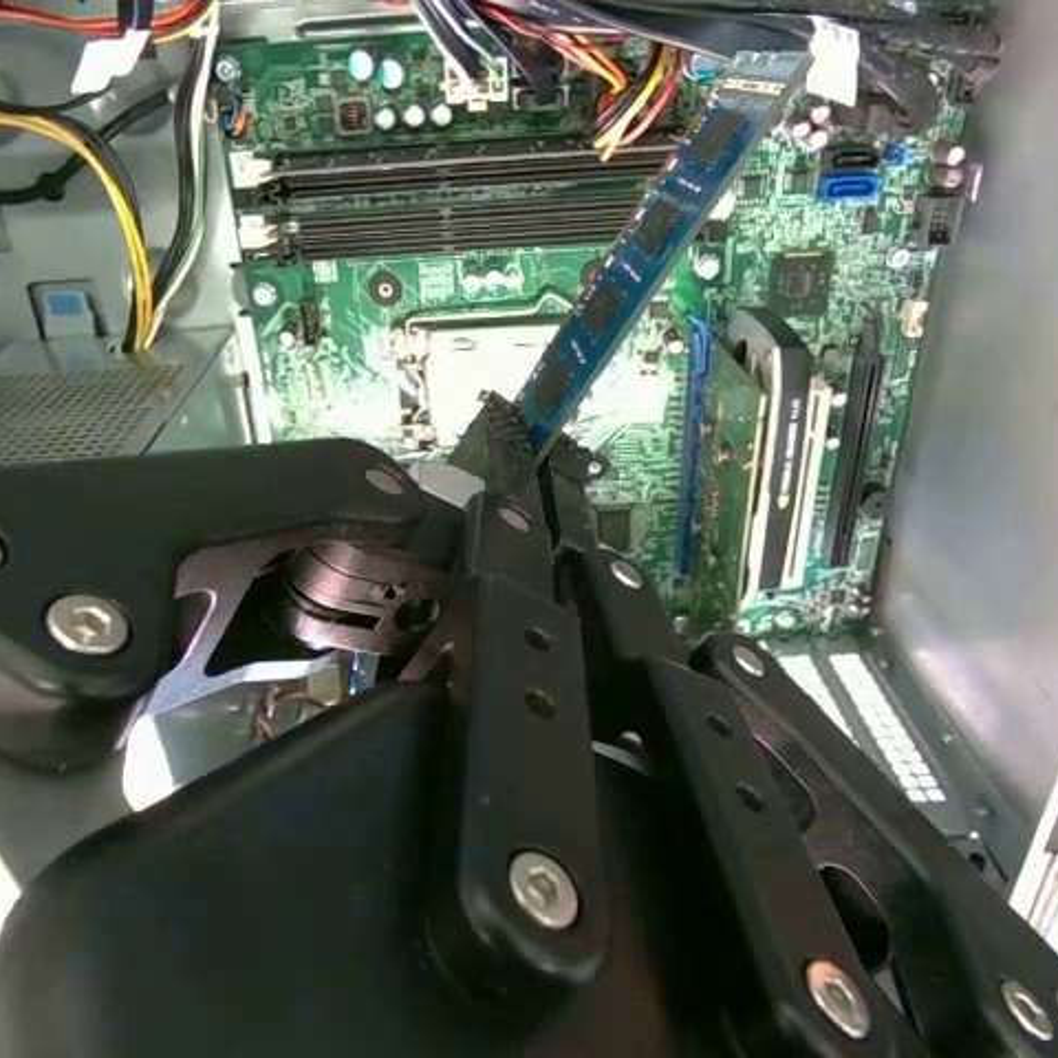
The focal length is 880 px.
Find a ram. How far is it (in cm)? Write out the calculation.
Pixel: (642, 252)
Opposite edges: (529, 421), (778, 57)
Apparent size = √((778 - 529)² + (421 - 57)²) = 441 px
Real size ≈ 7.5 cm
Distance from the camera = focal length · real size / apparent size = 880 · 7.5 / 441 = 15.0 cm
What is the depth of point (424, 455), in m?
0.338
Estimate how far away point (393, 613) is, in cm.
11.3
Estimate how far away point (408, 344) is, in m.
0.319
